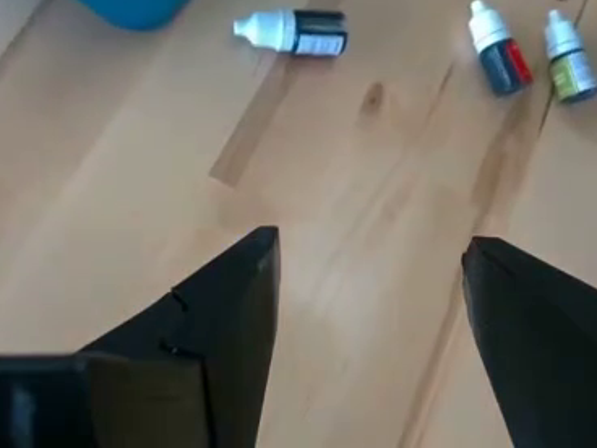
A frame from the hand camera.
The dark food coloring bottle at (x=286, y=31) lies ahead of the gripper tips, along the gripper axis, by 131 mm.
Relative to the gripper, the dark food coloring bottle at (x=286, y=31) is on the left.
